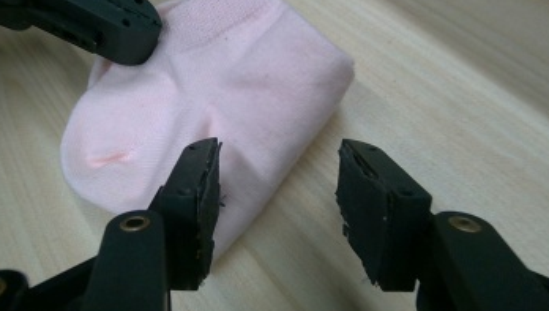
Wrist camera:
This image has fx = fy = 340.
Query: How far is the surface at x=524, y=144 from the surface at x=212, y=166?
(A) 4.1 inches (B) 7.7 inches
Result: A
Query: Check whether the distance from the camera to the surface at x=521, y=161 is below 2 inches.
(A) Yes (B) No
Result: B
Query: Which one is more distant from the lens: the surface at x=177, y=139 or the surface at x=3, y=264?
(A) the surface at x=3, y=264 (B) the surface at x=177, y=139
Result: A
